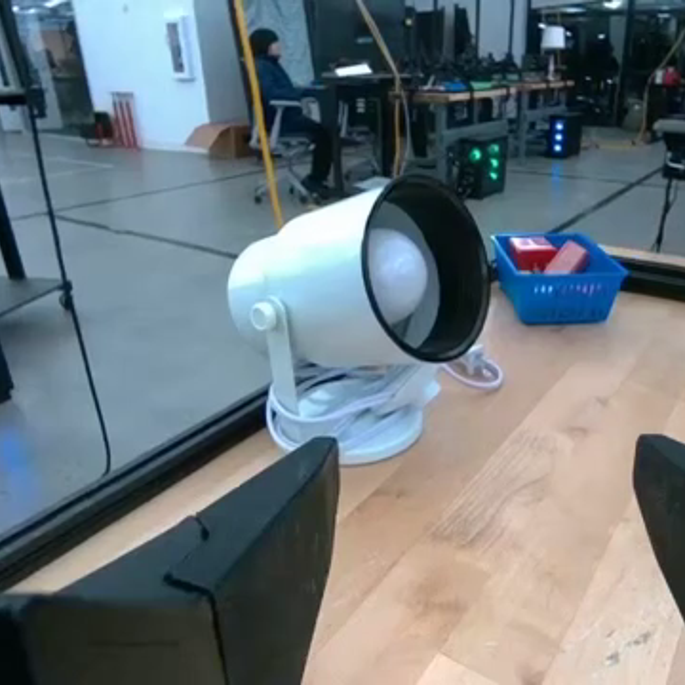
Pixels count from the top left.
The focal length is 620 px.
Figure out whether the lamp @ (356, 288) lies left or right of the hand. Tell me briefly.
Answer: Left, I think.
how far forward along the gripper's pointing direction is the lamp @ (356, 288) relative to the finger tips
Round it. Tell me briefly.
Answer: Looks like 22 cm.
